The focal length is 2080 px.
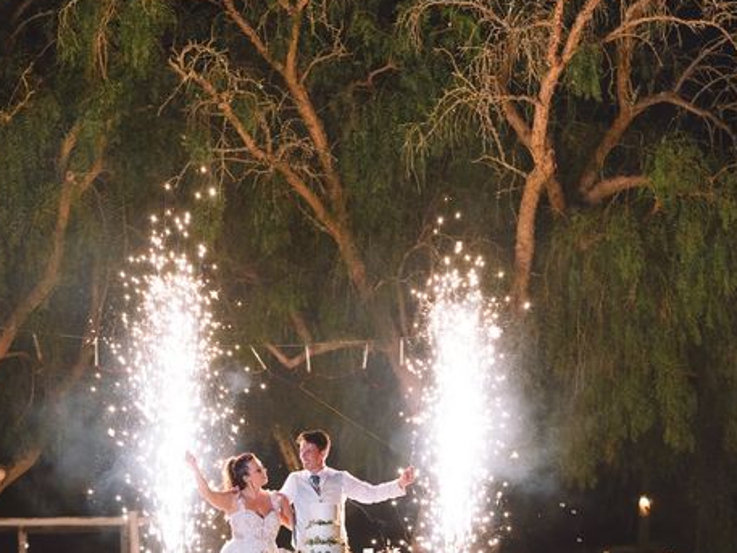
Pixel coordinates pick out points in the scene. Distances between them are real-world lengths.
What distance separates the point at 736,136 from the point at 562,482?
4.24 meters

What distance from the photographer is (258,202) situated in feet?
66.9

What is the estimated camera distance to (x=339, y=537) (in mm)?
14119

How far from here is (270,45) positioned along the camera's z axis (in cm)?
2011

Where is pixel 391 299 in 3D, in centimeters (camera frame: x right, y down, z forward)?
(22, 22, 2069)

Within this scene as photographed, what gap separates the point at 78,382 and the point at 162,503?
264cm

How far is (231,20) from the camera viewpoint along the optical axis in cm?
2051

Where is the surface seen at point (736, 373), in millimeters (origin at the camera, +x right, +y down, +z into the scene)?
(3680, 969, 20836)

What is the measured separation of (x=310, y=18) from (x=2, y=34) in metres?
3.80

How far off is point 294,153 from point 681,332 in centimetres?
416

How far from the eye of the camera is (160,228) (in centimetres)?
2089

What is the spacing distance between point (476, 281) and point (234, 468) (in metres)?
6.05

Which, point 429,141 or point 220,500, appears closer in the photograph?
point 220,500

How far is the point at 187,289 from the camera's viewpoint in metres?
19.8

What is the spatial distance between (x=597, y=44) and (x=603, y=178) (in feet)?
6.15

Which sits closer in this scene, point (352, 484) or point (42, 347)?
point (352, 484)

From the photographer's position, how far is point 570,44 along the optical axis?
18892 millimetres

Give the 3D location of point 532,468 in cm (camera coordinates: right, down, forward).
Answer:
(169, 197, 2129)

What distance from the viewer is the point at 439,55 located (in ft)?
65.8

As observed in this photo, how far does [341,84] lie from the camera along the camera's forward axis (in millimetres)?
20548
